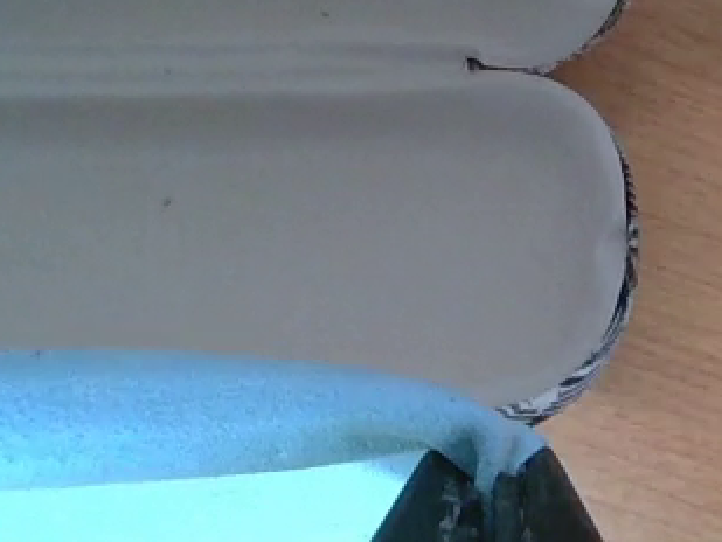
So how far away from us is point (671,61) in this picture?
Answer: 14.4 centimeters
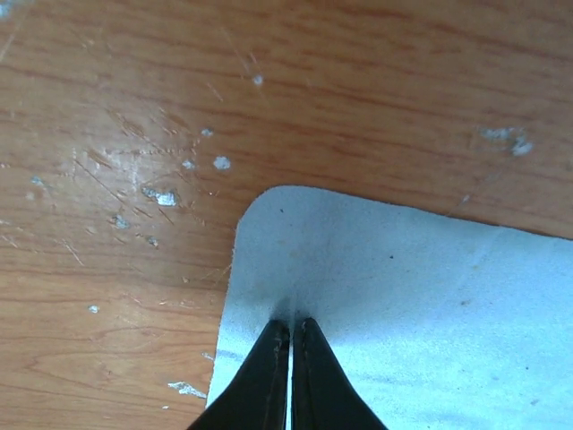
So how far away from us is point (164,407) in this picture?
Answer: 11.7 centimeters
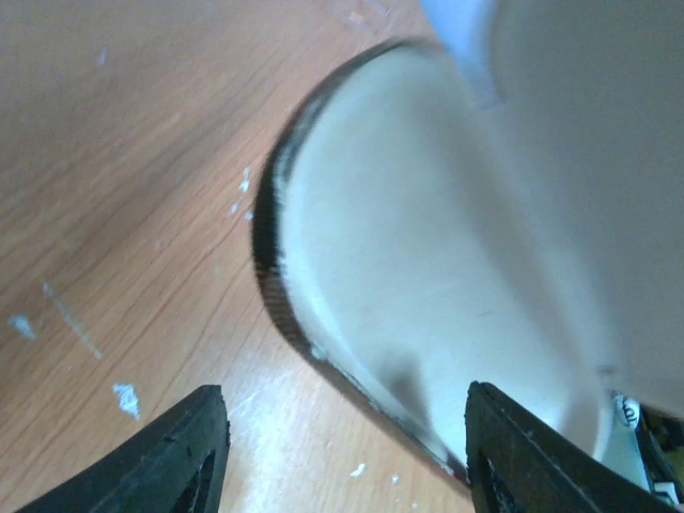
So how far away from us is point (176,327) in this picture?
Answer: 15.9 centimeters
